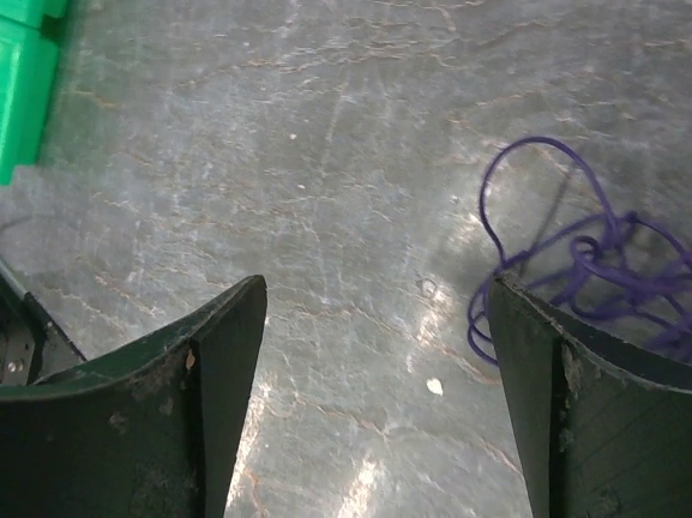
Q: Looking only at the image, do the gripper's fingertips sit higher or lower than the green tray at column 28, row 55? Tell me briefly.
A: The gripper's fingertips are lower in the image.
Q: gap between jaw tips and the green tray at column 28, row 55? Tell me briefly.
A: The distance from the fingertips to the green tray at column 28, row 55 is 33.9 centimetres.
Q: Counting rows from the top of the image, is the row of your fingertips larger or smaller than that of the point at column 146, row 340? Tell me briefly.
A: The row number is smaller for the fingertips.
